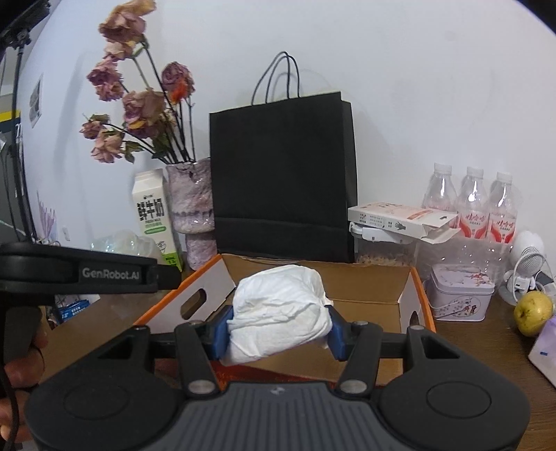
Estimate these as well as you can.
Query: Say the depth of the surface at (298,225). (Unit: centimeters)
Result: 40.9 centimeters
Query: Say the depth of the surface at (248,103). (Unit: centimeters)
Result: 47.7 centimeters
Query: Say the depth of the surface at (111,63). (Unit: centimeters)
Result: 28.8 centimeters
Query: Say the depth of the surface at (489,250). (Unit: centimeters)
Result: 33.3 centimeters
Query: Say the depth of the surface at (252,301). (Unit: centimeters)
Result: 11.5 centimeters
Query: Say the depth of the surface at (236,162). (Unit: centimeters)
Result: 42.1 centimeters
